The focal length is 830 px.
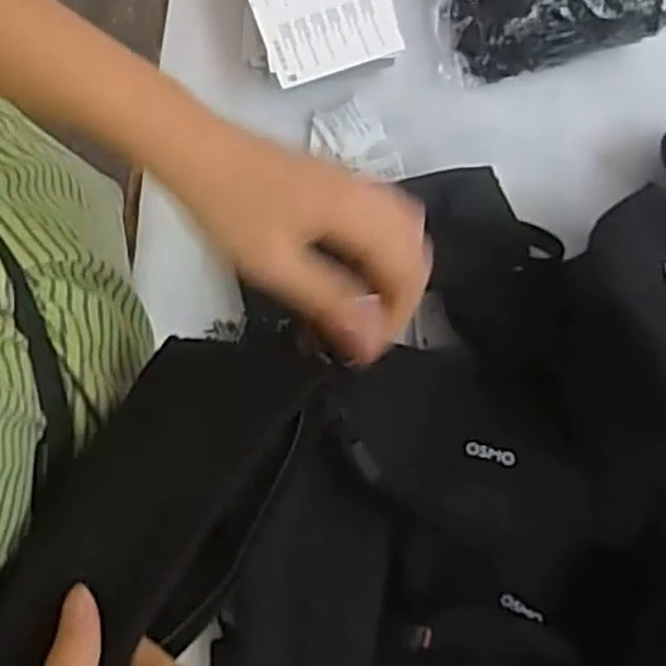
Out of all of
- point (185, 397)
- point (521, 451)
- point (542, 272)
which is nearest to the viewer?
point (185, 397)

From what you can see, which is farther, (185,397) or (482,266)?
(482,266)

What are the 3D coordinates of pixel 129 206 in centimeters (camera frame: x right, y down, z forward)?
(-14.9, -9.1, 58.8)

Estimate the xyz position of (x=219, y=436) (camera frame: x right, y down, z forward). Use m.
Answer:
(-0.052, 0.044, 0.379)

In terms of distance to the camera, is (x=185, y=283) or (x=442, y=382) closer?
(x=442, y=382)

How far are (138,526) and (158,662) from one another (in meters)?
0.063

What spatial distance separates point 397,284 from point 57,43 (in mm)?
179

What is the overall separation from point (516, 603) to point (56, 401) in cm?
30.6

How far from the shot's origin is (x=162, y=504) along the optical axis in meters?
0.363

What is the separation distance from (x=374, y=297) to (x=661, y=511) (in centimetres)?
23.5

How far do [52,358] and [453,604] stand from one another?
0.961ft

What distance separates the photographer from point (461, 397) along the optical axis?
52.6 centimetres

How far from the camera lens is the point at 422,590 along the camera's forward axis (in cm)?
54.9

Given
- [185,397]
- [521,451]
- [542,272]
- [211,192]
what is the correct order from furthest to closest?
1. [542,272]
2. [521,451]
3. [185,397]
4. [211,192]

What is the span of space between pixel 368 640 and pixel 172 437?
0.222 m

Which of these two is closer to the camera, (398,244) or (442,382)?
(398,244)

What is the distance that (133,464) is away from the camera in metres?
0.373

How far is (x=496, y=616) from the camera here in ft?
1.769

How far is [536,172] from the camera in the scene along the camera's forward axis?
2.080 ft

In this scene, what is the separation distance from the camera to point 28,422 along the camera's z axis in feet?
1.094

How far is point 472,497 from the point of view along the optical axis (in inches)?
20.09

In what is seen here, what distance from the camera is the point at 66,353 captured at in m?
0.380

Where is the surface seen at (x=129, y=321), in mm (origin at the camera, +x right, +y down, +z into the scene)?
(-111, -7, 447)
